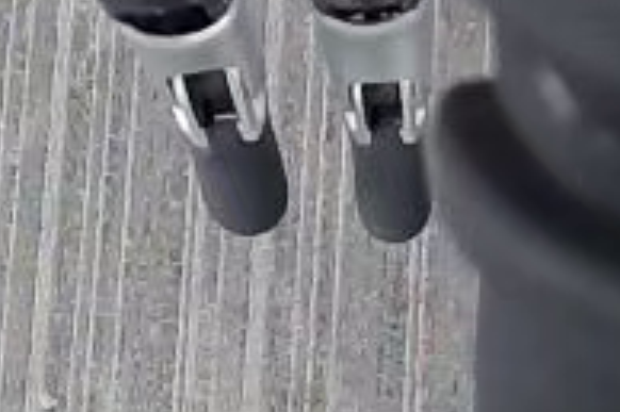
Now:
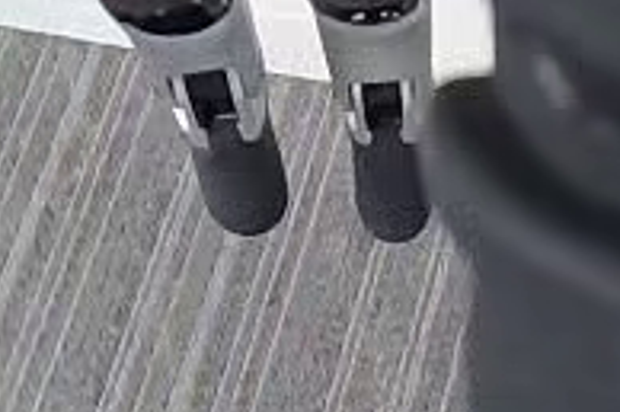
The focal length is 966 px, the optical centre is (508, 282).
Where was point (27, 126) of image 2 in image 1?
[26, 10]
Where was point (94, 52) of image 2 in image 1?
out of view
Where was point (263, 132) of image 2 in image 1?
on the gripper
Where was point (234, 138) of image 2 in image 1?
on the gripper
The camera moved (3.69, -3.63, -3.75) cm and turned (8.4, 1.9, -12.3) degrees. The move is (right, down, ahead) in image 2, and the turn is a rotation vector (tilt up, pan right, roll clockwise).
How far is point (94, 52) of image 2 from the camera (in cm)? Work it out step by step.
In image 1: out of view, so can't triangulate
Estimated depth ≈ 67.4 cm
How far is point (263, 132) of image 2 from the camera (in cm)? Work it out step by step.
In image 1: it moves with the camera, so can't triangulate
Estimated depth ≈ 16.2 cm
